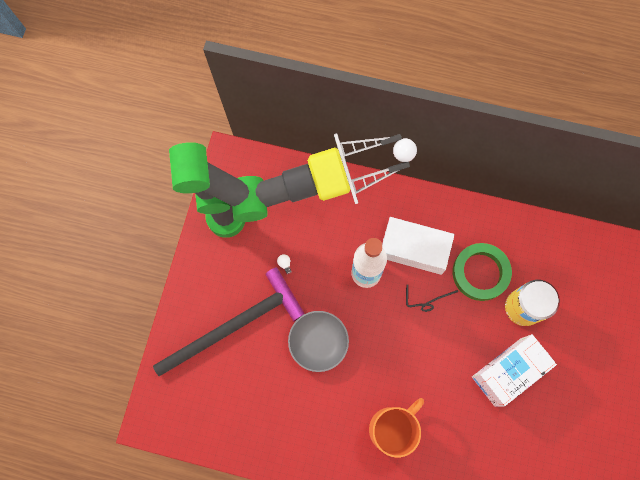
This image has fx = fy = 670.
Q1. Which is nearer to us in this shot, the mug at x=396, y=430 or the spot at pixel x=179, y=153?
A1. The spot at pixel x=179, y=153.

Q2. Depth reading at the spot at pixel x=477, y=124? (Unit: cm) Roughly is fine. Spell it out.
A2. One hundred twenty-nine centimetres.

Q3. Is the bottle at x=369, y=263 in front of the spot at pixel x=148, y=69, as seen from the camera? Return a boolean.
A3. True

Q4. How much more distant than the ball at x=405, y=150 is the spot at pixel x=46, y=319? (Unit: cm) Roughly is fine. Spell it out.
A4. Eighty-nine centimetres.

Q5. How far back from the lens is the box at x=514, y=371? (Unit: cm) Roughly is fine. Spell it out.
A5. One hundred twenty-three centimetres.

